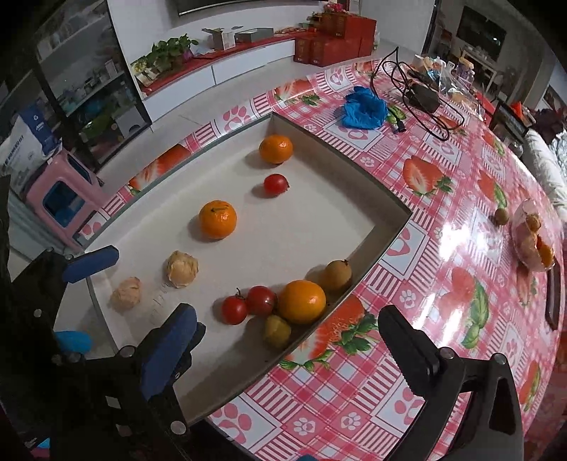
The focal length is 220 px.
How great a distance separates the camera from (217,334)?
0.17 m

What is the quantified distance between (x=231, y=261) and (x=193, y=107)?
1.48m

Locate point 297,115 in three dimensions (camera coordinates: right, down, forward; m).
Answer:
(0.017, -0.193, 0.292)

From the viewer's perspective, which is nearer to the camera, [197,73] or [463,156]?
[463,156]

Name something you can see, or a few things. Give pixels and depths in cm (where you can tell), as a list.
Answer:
- yellow-green fruit [277, 331]: 14.9 cm
- blue glove [363, 110]: 29.3 cm
- strawberry-print tablecloth [443, 199]: 23.0 cm
- small brown fruit [501, 215]
- pink stool [60, 195]

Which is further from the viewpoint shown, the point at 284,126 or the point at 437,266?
the point at 284,126

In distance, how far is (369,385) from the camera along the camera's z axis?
149 millimetres

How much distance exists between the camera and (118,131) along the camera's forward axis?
0.93 m

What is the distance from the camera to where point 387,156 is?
0.26 m

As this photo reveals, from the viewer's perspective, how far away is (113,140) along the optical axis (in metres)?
0.94

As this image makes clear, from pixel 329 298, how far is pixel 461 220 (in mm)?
214

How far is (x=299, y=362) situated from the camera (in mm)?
161

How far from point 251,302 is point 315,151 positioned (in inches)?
6.87

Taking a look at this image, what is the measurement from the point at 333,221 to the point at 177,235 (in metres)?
0.16

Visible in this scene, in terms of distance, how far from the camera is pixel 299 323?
15.4 cm

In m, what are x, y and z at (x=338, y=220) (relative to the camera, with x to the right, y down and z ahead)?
(0.052, -0.022, 0.212)

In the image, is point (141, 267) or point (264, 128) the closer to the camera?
point (141, 267)

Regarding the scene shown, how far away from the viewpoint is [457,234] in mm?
209
